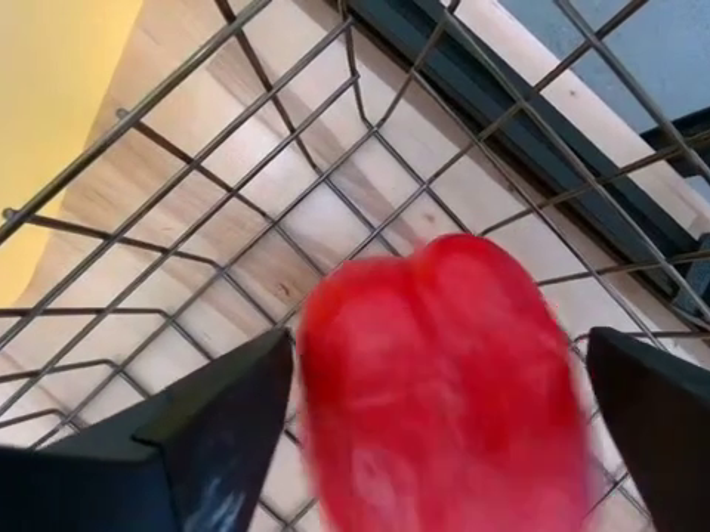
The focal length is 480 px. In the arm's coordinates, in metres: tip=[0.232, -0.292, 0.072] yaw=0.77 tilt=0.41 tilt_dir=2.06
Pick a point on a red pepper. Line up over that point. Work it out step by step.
Red pepper: pixel (434, 368)
Going straight down, the gripper lands at: (444, 351)
Offset right in the picture ≈ -0.006 m
Offset up in the picture ≈ 0.001 m
Picture right, in the arm's axes = (cos(yaw), sin(yaw)) = (cos(0.77), sin(0.77)) = (0.718, 0.696)
Picture up, in the arm's axes = (-sin(yaw), cos(yaw)) = (-0.696, 0.718)
Move = offset right · picture right + offset up · picture up = -0.006 · (0.718, 0.696) + 0.001 · (-0.696, 0.718) = (-0.005, -0.003) m
Target = tip + move = (0.232, -0.292) + (-0.005, -0.003) = (0.227, -0.295) m
Distance to move = √((-0.005)² + (-0.003)²) = 0.006 m
Lined up to begin with (within 0.02 m)? 0.006 < 0.02, so yes
